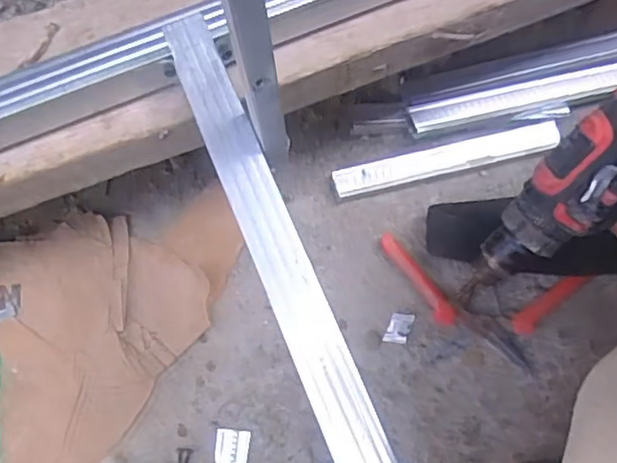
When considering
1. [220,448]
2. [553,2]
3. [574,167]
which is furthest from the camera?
[220,448]

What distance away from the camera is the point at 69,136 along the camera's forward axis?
40.6 cm

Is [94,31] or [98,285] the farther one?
[98,285]

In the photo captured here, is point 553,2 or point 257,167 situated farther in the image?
point 553,2

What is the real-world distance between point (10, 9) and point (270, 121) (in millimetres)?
271

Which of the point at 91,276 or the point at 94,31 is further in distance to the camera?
the point at 91,276

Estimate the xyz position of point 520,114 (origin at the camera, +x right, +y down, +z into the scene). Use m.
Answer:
(0.200, -0.111, 0.592)

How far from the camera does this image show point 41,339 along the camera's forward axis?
1.738ft

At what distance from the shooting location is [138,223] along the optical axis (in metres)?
0.562

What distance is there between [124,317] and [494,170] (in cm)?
36.4

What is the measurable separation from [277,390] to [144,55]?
302 mm

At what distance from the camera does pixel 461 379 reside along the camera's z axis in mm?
544

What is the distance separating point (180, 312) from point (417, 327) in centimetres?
21.1

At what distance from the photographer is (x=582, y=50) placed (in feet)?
1.979

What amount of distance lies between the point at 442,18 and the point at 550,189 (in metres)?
0.137

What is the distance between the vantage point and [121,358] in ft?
1.725

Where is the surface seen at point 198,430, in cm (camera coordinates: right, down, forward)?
(-9.4, 16.9, 52.2)

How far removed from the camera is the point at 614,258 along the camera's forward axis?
0.527 meters

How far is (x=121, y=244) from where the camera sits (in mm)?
550

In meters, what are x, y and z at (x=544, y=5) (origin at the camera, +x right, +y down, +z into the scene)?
(0.172, -0.166, 0.460)

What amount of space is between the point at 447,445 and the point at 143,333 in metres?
0.276

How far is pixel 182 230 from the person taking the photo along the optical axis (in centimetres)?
56.2

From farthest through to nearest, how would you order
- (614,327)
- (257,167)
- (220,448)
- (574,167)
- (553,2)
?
(614,327) > (220,448) > (553,2) > (574,167) > (257,167)
